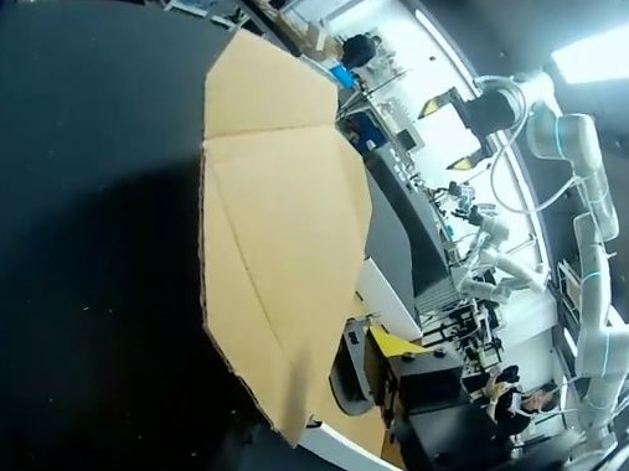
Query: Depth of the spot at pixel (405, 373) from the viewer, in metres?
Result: roughly 0.071 metres
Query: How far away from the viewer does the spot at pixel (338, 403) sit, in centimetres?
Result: roughly 18.6 centimetres
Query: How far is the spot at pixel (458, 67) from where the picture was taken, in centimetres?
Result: roughly 321.1 centimetres
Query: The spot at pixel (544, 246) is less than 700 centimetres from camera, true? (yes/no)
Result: yes
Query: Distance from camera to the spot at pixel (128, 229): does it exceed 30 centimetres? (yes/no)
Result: no
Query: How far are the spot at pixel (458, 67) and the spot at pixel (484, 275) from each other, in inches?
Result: roughly 139.3 inches
